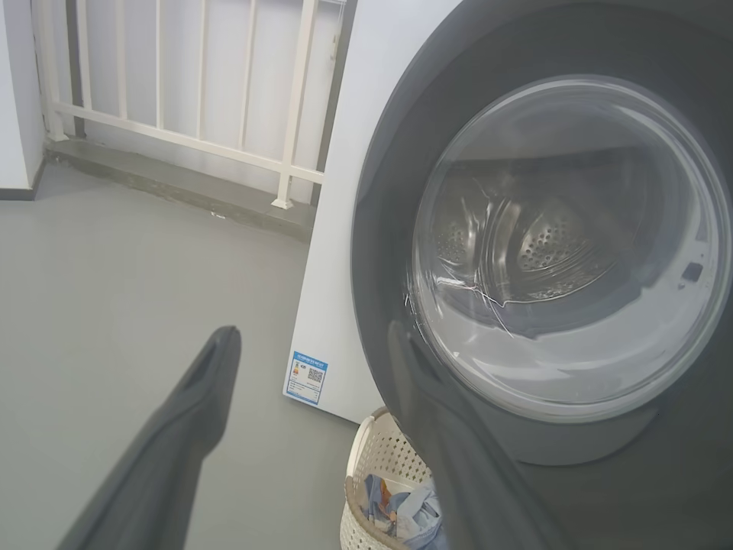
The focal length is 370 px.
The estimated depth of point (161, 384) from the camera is 2.3 ft.
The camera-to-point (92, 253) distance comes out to 3.4 ft.
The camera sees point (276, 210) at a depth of 5.0 ft.
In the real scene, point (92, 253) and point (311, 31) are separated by 3.4 ft, point to point.
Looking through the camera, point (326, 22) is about 4.3 ft away.
